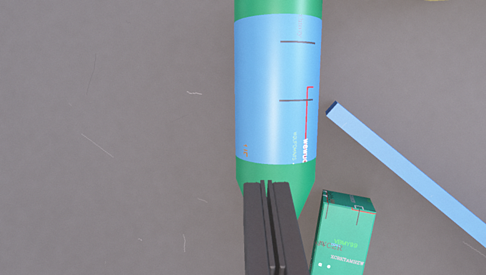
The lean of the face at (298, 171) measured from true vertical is 51 degrees.
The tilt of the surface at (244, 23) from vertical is 54 degrees.
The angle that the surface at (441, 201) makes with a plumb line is 90 degrees.
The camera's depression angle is 72 degrees.
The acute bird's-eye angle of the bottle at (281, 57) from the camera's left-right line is 90 degrees.
